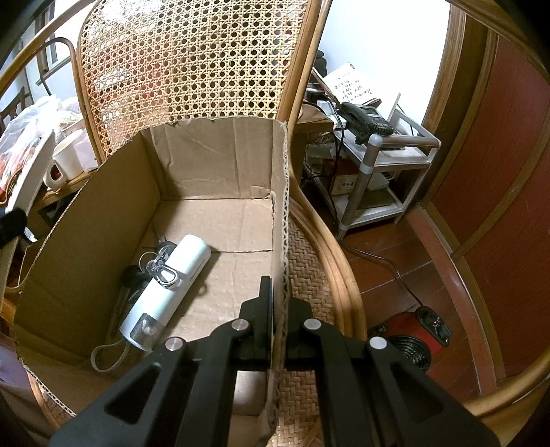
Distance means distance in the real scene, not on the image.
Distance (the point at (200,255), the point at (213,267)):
23 millimeters.
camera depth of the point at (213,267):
195 millimeters.
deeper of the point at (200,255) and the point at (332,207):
The point at (332,207).
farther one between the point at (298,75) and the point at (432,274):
The point at (432,274).
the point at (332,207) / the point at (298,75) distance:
583 millimeters.
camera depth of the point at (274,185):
224 millimeters.
